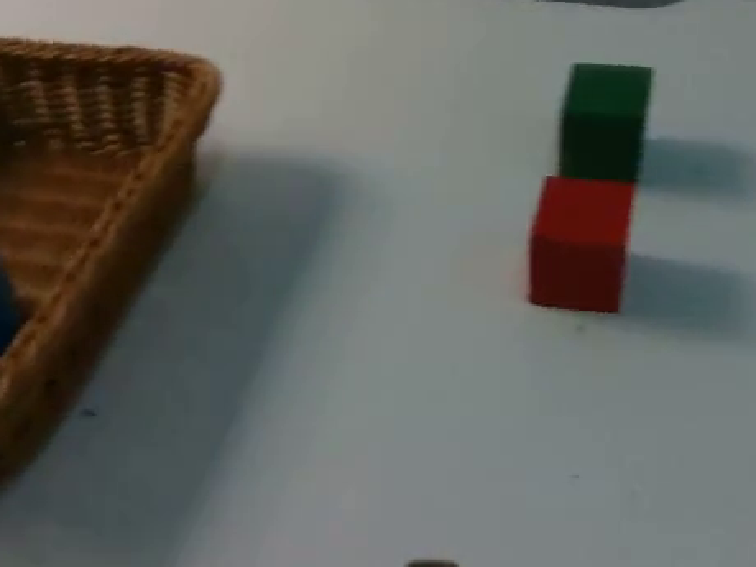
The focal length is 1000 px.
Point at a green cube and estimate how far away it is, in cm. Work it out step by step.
Position in the image: (607, 97)
Opposite edges: (562, 117), (645, 126)
Apparent span = √((645 - 562)² + (126 - 117)²) = 83 px
Real span ≈ 4.8 cm
Depth = focal length × real span / apparent span = 1000 × 4.8 / 83 = 57.8 cm
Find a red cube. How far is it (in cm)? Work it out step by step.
Position in the image: (577, 242)
Opposite edges: (570, 307), (586, 180)
Apparent span = √((586 - 570)² + (307 - 180)²) = 128 px
Real span ≈ 6.7 cm
Depth = focal length × real span / apparent span = 1000 × 6.7 / 128 = 52.3 cm
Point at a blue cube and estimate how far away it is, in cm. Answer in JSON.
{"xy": [0, 313], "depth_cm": 48.4}
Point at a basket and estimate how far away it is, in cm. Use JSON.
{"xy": [84, 130], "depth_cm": 62.5}
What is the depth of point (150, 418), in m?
0.496
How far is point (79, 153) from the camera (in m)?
0.626
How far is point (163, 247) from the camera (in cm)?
58.0
